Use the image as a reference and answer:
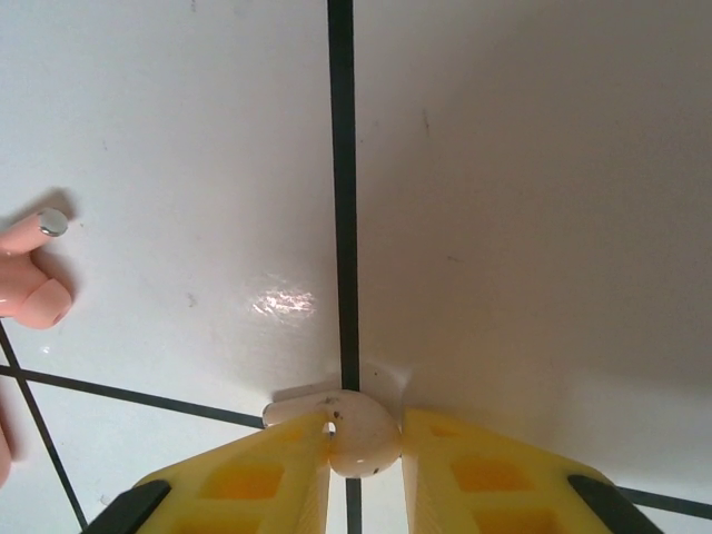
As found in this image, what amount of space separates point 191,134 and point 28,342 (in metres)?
0.083

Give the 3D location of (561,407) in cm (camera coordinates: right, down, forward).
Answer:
(3.9, 2.6, 8.3)

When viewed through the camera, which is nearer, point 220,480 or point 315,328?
point 220,480

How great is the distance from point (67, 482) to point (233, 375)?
92 mm

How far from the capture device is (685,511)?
0.085 m

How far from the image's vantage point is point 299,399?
0.321 feet

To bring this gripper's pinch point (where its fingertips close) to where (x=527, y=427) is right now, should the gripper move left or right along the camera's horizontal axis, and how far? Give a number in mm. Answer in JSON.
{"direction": "right", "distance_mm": 32}

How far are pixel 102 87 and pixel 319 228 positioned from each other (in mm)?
47

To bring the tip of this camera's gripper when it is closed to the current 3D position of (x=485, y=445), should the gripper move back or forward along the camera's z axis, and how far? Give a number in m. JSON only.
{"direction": "back", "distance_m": 0.021}

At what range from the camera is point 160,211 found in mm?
88

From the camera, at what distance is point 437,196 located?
72 mm

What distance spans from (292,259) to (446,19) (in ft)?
0.156

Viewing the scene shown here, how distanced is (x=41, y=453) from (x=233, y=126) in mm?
133

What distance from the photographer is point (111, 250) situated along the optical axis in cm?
9.6

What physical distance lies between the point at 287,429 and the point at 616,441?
0.204 feet

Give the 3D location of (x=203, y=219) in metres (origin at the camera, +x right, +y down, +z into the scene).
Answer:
(-0.030, -0.010, 0.086)

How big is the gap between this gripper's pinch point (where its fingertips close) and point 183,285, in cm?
5.0

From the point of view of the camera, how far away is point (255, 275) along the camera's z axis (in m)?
0.088

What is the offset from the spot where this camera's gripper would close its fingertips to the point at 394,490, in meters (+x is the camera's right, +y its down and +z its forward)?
(0.007, 0.018, 0.011)

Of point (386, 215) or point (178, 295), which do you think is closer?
point (386, 215)

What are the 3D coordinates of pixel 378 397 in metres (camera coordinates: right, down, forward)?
(0.005, 0.027, 0.093)

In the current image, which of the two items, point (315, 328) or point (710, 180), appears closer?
point (710, 180)

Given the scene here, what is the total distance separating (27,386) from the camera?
12.7 centimetres

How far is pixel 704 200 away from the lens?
6.2 cm

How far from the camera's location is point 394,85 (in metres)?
0.066
